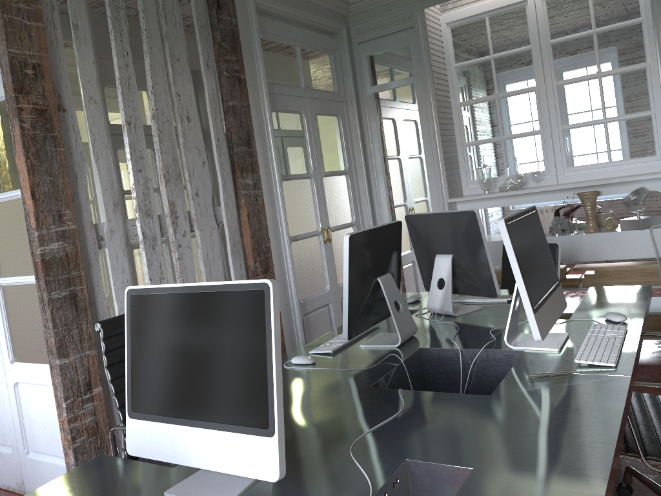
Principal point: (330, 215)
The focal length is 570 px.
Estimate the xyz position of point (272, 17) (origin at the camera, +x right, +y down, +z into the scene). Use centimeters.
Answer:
(-39, -135, 389)

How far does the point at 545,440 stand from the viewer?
1.34 m

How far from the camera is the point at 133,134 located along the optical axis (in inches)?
109

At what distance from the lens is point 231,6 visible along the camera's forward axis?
3432 mm

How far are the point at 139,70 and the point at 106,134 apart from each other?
2.35m

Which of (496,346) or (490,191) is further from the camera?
(490,191)

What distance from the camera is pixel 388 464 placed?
1.34 meters

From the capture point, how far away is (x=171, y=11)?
3.07 meters

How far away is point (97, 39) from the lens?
4.33 m

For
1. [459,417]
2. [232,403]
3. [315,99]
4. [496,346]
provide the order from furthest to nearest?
1. [315,99]
2. [496,346]
3. [459,417]
4. [232,403]

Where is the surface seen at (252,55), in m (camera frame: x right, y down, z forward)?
(-0.49, -1.00, 3.56)

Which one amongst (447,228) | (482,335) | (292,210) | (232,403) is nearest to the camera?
(232,403)

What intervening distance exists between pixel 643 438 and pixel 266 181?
7.88ft

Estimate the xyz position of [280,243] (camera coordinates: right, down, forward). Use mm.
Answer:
(-316, 171, 3607)

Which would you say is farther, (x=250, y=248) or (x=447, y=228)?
(x=250, y=248)

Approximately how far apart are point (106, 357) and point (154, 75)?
1.48m

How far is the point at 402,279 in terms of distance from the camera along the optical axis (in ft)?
16.0

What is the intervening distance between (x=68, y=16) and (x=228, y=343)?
392cm

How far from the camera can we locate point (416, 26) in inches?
171

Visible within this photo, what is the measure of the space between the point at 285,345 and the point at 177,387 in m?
2.24

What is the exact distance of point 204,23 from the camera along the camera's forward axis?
328cm

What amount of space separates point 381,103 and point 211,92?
2.19m

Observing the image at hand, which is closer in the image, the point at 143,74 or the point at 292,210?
the point at 292,210
